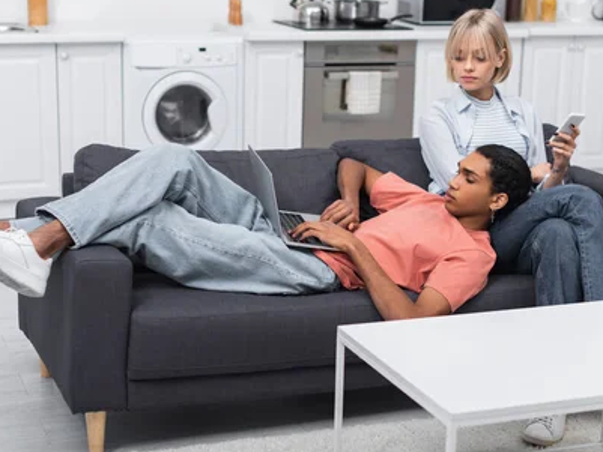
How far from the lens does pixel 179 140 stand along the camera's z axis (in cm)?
553

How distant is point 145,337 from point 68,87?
8.57ft

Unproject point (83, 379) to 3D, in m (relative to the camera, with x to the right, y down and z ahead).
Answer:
(-0.51, 0.36, 2.94)

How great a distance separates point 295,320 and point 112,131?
2621mm

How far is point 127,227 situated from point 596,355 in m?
1.15

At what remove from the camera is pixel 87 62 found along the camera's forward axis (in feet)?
17.5

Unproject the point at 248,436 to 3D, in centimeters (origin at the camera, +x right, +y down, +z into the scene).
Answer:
(-13, 53, 318)

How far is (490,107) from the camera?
145 inches

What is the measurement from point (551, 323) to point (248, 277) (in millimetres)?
764

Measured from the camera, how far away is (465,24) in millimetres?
3577

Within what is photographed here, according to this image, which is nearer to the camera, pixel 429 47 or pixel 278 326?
pixel 278 326

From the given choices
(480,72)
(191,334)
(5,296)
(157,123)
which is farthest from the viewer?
(157,123)

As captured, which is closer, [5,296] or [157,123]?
[5,296]

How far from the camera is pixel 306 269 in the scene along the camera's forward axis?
124 inches

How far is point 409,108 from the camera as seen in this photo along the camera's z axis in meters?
5.84

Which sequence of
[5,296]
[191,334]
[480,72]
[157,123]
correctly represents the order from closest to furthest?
[191,334]
[480,72]
[5,296]
[157,123]

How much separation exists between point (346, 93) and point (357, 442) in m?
2.81

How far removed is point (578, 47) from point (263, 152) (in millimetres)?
2875

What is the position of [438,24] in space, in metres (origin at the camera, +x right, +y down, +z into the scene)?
(0.65, -0.96, 5.98)

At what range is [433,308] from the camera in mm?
3025

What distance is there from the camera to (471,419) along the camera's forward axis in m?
2.33

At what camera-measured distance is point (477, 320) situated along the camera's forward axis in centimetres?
285

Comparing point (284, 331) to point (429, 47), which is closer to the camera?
point (284, 331)
